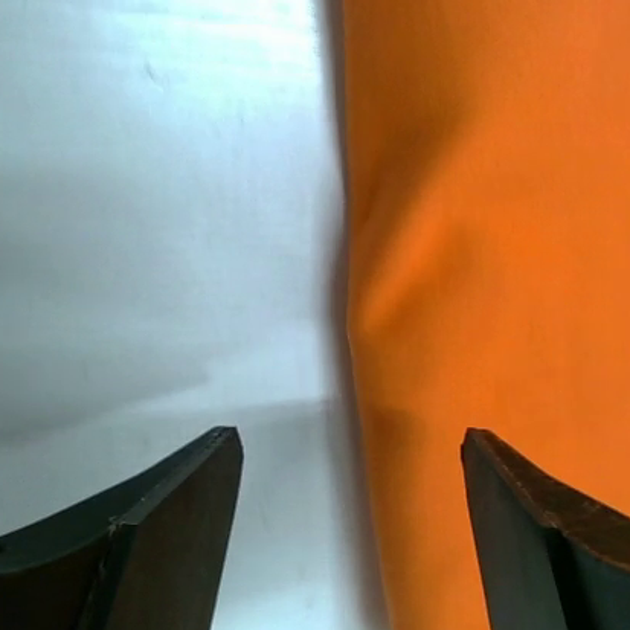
The lateral correction needed for the orange cloth at (598,275) is to the right.
Along the tool axis, the orange cloth at (598,275) sits beyond the tool tip by 55 millimetres.
